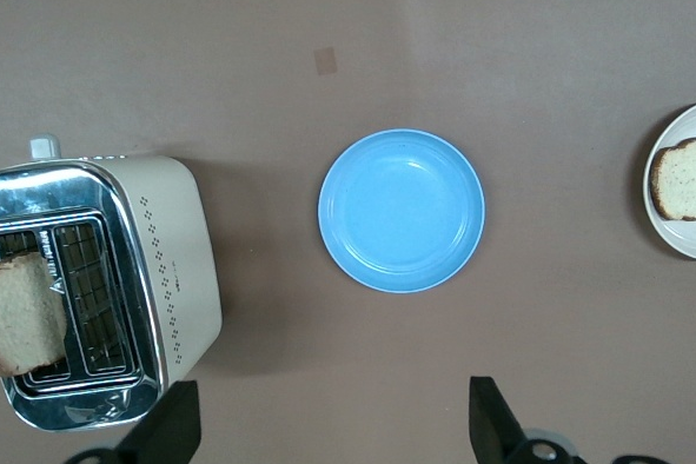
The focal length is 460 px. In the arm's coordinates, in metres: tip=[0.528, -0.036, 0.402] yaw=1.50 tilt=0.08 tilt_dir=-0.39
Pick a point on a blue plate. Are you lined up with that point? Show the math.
Blue plate: pixel (400, 205)
Where the gripper would land: (366, 212)
Gap right in the image: about 0.043 m
Gap up in the image: about 0.007 m
Image right, in the arm's axes = (cos(yaw), sin(yaw)) = (cos(1.50), sin(1.50)) = (0.071, 0.997)
Image up, in the arm's axes = (-sin(yaw), cos(yaw)) = (-0.997, 0.071)
Move = gap right * image right + gap up * image up = 0.043 * (0.071, 0.997) + 0.007 * (-0.997, 0.071) = (-0.004, 0.043) m
New position = tip + move = (0.528, -0.036) + (-0.004, 0.043) = (0.524, 0.007) m
Distance to move = sqrt((-0.004)^2 + 0.043^2) = 0.043 m
Lined up (within 0.02 m)? 0.043 >= 0.02, so no
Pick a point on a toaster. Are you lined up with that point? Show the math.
Toaster: pixel (116, 223)
Where the gripper would land: (366, 212)
Gap right in the image: about -0.211 m
Gap up in the image: about 0.022 m (measured in the arm's xy plane; from this camera angle, the point appears below the landing spot)
Image right, in the arm's axes = (cos(yaw), sin(yaw)) = (cos(1.50), sin(1.50)) = (0.071, 0.997)
Image up, in the arm's axes = (-sin(yaw), cos(yaw)) = (-0.997, 0.071)
Move = gap right * image right + gap up * image up = -0.211 * (0.071, 0.997) + 0.022 * (-0.997, 0.071) = (-0.037, -0.209) m
New position = tip + move = (0.528, -0.036) + (-0.037, -0.209) = (0.491, -0.245) m
Distance to move = sqrt((-0.037)^2 + (-0.209)^2) = 0.212 m
Lined up (within 0.02 m)? 0.212 >= 0.02, so no
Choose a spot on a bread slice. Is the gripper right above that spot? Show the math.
Bread slice: pixel (26, 317)
Where the gripper would land: (366, 212)
Gap right in the image: about -0.291 m
Gap up in the image: about -0.057 m
Image right, in the arm's axes = (cos(yaw), sin(yaw)) = (cos(1.50), sin(1.50)) = (0.071, 0.997)
Image up, in the arm's axes = (-sin(yaw), cos(yaw)) = (-0.997, 0.071)
Move = gap right * image right + gap up * image up = -0.291 * (0.071, 0.997) + (-0.057) * (-0.997, 0.071) = (0.036, -0.294) m
New position = tip + move = (0.528, -0.036) + (0.036, -0.294) = (0.564, -0.330) m
Distance to move = sqrt(0.036^2 + (-0.294)^2) = 0.296 m
Lined up (within 0.02 m)? 0.296 >= 0.02, so no
